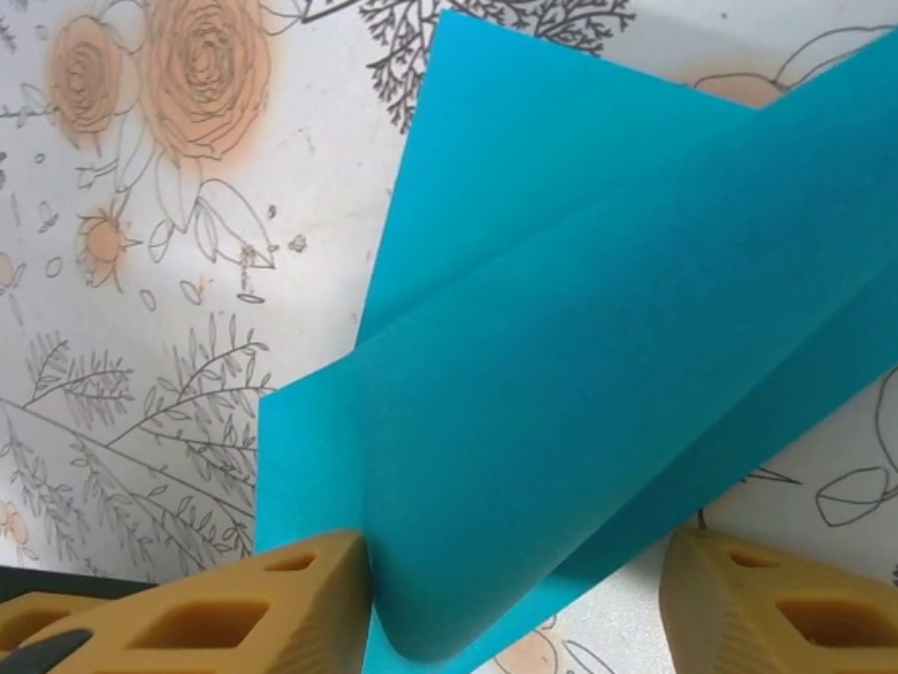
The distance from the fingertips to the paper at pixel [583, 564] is 10mm.
